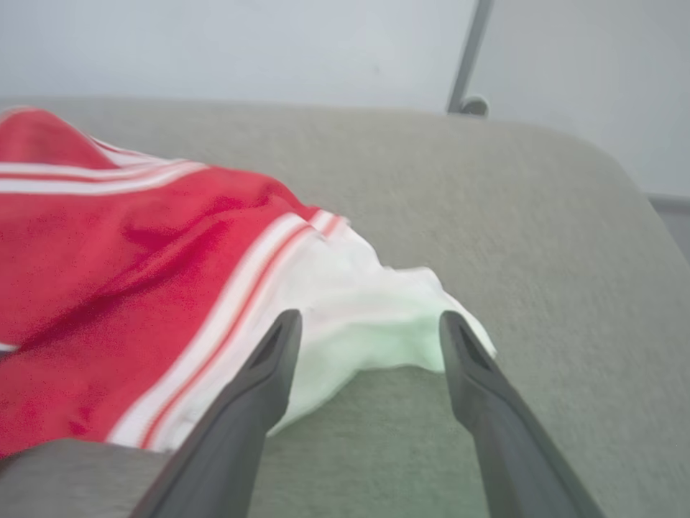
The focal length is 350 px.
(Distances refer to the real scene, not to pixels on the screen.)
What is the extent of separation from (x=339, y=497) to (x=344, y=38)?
460 millimetres

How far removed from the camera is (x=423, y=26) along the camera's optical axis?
426mm

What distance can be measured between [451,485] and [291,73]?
0.464 m

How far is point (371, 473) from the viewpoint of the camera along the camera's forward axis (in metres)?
0.145

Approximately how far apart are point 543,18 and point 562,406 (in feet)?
1.530

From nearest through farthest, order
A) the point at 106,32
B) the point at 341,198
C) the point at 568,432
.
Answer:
the point at 568,432 < the point at 341,198 < the point at 106,32

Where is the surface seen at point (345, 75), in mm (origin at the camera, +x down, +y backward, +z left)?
(-228, -460, -1)

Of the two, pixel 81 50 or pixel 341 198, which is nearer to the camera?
pixel 341 198

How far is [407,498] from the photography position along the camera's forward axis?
13.8cm

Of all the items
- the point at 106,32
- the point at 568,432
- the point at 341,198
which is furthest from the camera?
the point at 106,32

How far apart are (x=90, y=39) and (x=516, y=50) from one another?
19.78 inches

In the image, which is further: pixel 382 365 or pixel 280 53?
pixel 280 53

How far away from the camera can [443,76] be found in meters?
0.466

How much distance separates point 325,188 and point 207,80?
29.4 centimetres

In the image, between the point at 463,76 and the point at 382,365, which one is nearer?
the point at 382,365

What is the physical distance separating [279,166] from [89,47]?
0.325 metres

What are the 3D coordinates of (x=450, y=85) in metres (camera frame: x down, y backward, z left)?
(-0.228, -0.475, -0.139)

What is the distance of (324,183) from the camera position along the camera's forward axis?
0.271 meters

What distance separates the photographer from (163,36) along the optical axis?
42.2cm

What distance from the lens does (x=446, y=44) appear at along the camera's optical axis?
1.445 feet

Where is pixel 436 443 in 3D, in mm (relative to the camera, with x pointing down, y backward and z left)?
(84, -152, -42)

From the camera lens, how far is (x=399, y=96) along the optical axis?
48.1 cm

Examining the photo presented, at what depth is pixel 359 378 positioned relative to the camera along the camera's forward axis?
0.568 ft
